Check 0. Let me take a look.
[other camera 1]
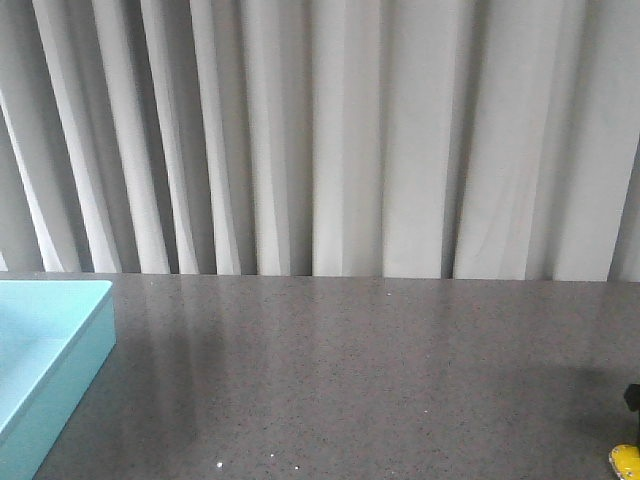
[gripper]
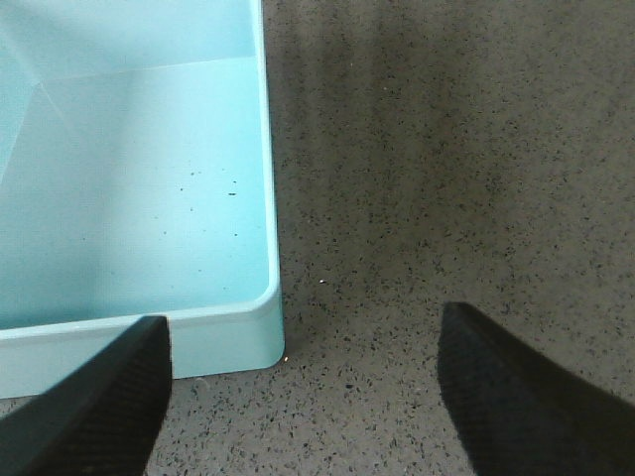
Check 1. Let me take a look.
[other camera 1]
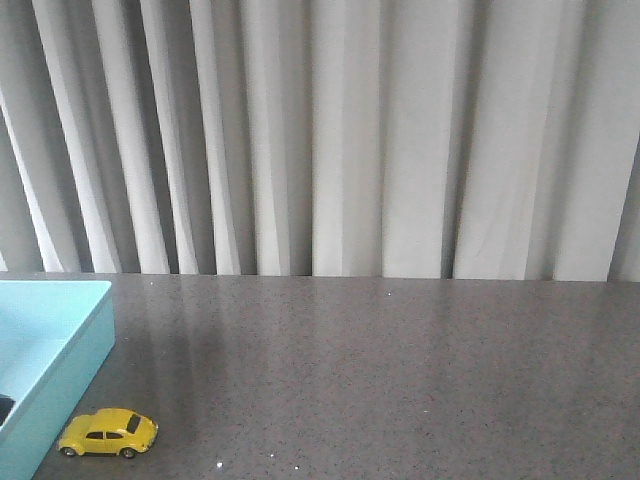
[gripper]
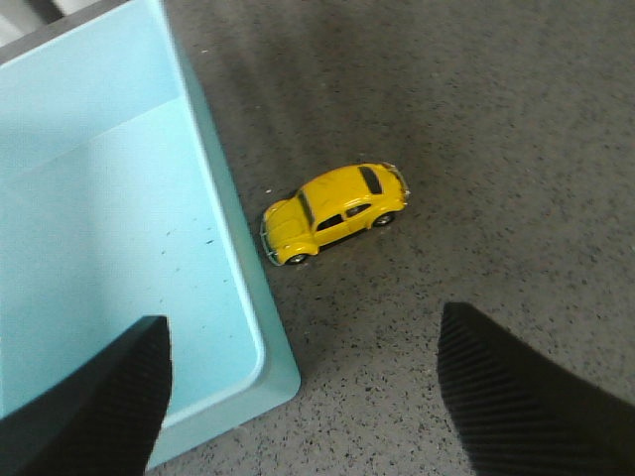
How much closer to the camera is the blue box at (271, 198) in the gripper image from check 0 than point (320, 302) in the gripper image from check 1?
11.0 centimeters
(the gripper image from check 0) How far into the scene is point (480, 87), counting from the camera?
around 41.7 centimeters
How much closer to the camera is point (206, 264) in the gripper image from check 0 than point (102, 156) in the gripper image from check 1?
11.7 centimeters
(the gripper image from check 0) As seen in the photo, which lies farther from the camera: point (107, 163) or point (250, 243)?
point (107, 163)
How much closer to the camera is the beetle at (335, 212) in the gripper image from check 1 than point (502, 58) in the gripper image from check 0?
10.7 centimeters
